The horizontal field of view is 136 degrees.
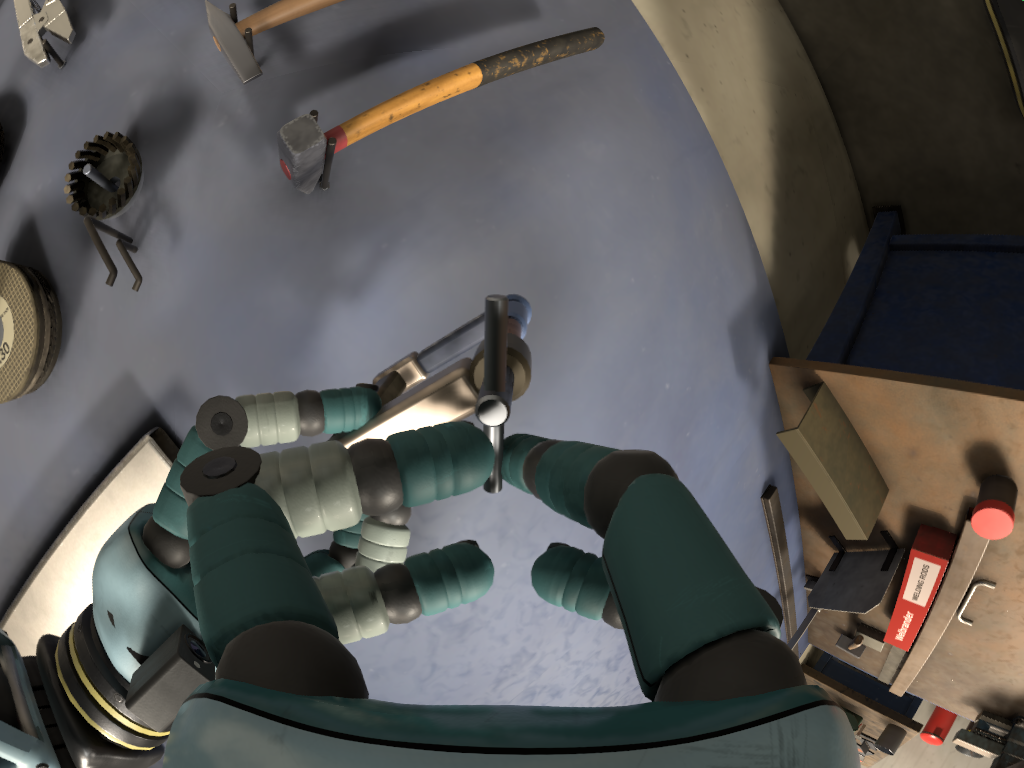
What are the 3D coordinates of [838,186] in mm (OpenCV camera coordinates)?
(857, -518, 816)

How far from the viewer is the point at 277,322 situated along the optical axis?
12.66 inches

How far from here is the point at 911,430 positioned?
1.475 feet

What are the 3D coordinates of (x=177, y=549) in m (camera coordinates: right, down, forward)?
(-0.104, 0.051, 0.098)

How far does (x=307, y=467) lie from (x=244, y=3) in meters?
0.48

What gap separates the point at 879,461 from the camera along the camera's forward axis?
535mm

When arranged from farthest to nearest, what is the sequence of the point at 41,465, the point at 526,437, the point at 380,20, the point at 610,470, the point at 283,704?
1. the point at 380,20
2. the point at 41,465
3. the point at 526,437
4. the point at 610,470
5. the point at 283,704

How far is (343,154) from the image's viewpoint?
324 mm

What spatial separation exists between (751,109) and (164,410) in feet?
3.21

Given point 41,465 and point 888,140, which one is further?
point 888,140

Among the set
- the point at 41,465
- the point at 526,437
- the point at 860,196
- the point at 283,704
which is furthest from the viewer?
the point at 860,196

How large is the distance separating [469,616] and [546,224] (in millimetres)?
441

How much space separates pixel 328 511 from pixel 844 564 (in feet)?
3.47

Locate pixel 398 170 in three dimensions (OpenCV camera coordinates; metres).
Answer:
(-0.103, -0.194, 0.349)

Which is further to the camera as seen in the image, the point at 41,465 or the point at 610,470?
the point at 41,465

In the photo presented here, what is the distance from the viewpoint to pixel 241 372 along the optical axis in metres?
0.31

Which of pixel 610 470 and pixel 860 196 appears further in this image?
pixel 860 196

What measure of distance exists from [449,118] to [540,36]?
0.18m

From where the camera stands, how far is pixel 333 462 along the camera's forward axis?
2.92 inches

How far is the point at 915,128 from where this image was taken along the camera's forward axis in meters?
0.63

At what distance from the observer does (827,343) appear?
65.9 centimetres

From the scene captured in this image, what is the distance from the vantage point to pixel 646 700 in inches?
25.72

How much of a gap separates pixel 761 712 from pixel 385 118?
357 mm
